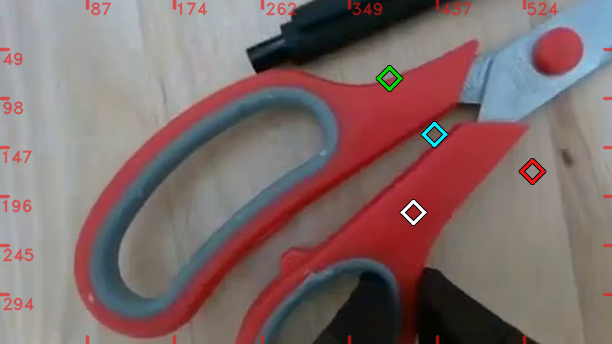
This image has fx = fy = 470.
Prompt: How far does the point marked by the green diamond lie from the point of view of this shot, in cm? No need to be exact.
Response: about 11 cm

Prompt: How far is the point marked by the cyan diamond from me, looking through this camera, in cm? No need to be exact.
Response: about 10 cm

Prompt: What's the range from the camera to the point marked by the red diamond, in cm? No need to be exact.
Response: about 10 cm

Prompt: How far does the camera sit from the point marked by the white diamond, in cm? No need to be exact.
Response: about 9 cm

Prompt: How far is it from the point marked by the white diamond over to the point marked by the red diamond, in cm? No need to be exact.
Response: about 3 cm

